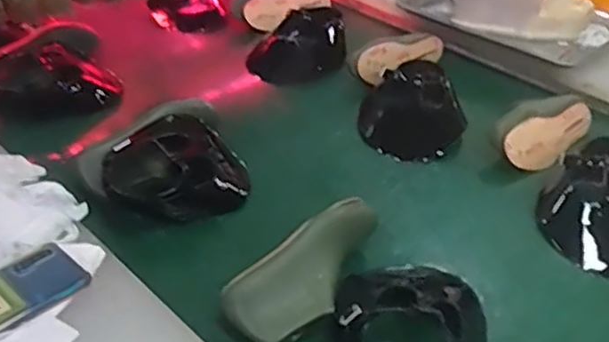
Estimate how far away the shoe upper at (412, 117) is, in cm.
106.1
